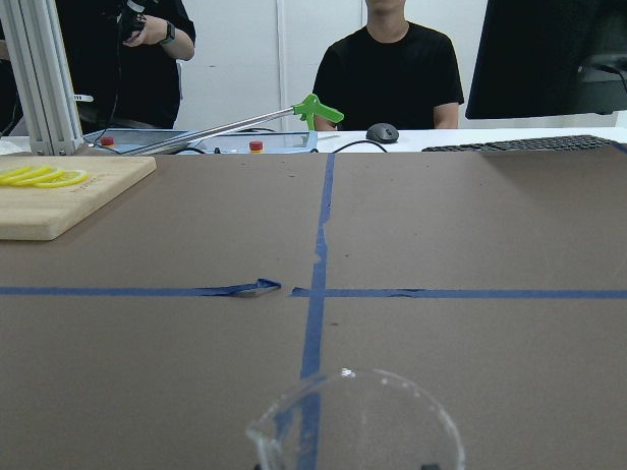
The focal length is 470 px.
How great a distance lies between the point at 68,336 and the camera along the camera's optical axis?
284 mm

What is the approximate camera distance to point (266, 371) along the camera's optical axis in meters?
0.251

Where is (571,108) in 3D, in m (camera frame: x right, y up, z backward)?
(0.416, 0.204, -0.759)

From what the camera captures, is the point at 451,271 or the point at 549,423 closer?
the point at 549,423

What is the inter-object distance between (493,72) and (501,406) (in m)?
0.594

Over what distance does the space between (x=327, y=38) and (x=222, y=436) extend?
2.447 m

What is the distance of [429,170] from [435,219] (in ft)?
0.550

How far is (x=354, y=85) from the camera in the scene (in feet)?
5.223

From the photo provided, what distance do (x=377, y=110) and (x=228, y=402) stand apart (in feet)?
4.844

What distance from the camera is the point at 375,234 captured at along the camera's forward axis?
41.7cm

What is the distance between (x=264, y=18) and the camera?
7.787 feet

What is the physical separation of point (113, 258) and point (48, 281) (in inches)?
1.99

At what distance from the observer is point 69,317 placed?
303 mm

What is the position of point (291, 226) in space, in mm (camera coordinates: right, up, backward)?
(-20, 8, -439)

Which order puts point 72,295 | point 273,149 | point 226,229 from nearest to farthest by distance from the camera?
1. point 72,295
2. point 226,229
3. point 273,149

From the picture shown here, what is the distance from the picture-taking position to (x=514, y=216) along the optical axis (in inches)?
17.68

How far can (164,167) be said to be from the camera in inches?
25.08

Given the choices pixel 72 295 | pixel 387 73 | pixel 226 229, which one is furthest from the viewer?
pixel 387 73

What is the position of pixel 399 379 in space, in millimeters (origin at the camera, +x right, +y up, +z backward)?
(43, -72, -235)

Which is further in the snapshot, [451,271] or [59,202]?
[59,202]

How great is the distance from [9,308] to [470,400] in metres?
0.295

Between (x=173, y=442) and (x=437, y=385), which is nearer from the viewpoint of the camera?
(x=173, y=442)

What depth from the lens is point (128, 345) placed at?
0.276 metres
